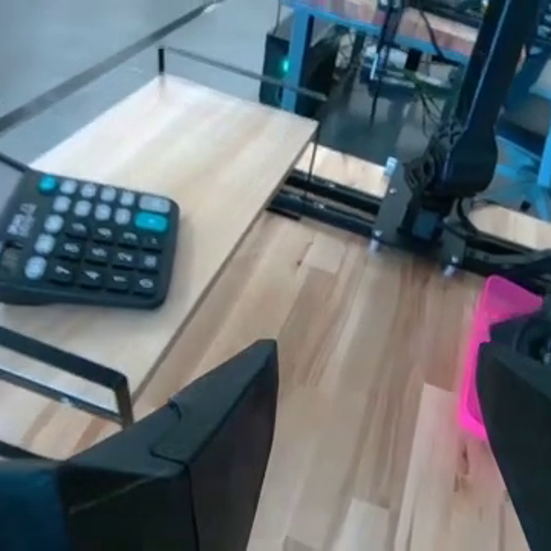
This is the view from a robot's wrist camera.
Figure out whether the black calculator lies left or right of the hand.
=> left
Along the gripper's pointing direction, would the black calculator lie beyond a 40 cm advance? Reply YES or NO.
=> NO
